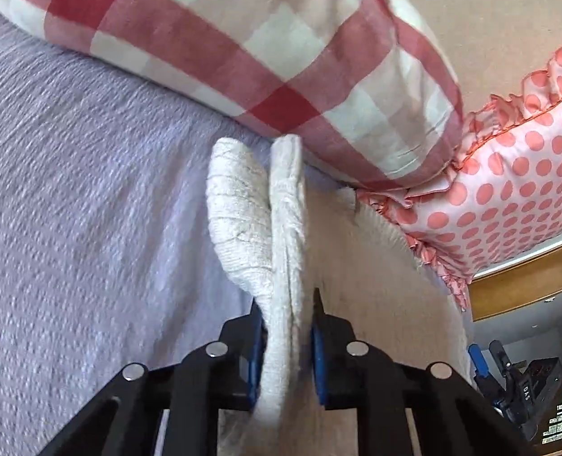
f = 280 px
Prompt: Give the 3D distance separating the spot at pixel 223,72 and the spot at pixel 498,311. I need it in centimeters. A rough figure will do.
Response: About 197 cm

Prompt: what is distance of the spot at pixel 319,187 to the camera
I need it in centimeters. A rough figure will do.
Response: About 23 cm

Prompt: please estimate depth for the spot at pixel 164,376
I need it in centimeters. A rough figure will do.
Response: About 7 cm

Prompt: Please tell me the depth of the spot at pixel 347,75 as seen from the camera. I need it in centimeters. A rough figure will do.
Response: About 14 cm

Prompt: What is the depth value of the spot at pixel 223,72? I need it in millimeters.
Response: About 127 mm

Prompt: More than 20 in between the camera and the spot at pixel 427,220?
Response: No

